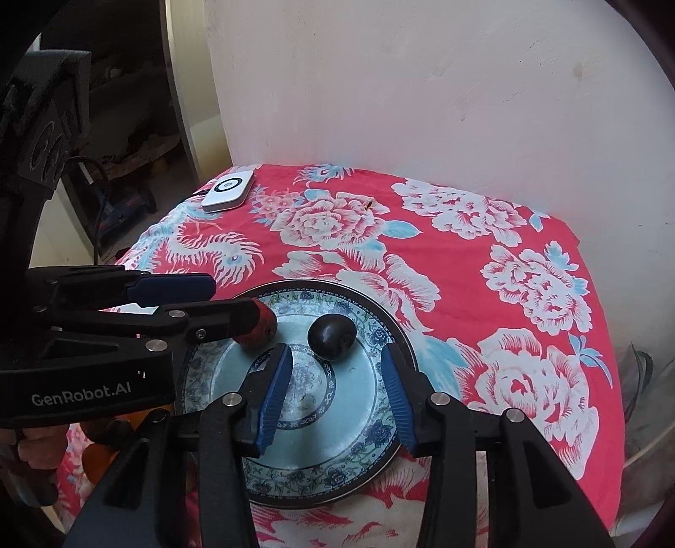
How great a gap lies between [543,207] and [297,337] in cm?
35.5

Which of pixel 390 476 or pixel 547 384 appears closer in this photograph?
pixel 390 476

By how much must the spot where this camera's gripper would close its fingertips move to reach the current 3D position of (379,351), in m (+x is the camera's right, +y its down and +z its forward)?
(0.024, 0.005, 0.024)

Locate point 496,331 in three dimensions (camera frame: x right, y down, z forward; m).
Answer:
(0.115, 0.035, 0.161)

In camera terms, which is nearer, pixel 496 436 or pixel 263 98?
pixel 496 436

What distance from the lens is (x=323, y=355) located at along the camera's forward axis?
14.5 cm

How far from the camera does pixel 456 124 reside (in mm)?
249

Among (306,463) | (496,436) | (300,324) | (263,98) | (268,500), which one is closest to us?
(496,436)

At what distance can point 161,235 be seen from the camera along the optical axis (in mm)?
277

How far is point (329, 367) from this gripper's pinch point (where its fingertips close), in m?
0.027

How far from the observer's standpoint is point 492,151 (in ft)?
0.828

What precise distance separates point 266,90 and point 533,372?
44.8 cm

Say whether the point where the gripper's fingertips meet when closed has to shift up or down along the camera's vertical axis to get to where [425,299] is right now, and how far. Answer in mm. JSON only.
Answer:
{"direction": "up", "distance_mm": 24}

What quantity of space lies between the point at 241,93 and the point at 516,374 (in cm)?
47.6

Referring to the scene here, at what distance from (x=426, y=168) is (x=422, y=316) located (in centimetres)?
22.7

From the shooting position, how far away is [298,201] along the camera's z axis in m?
0.298

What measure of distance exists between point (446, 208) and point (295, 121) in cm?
24.4

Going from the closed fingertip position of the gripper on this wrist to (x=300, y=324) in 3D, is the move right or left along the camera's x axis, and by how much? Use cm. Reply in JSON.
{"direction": "left", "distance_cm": 2.7}

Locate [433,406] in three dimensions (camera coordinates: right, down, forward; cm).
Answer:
(2.9, 3.8, 7.0)

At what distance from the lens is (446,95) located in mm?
228

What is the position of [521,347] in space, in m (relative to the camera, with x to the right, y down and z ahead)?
(0.132, 0.047, 0.149)

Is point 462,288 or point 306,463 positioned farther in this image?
point 462,288

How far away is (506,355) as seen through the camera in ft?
0.486

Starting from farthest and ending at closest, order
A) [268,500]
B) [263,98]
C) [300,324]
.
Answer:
1. [263,98]
2. [300,324]
3. [268,500]

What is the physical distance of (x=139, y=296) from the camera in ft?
0.371

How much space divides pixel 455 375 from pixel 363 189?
24.2cm

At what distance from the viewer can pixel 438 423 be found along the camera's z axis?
0.066 m
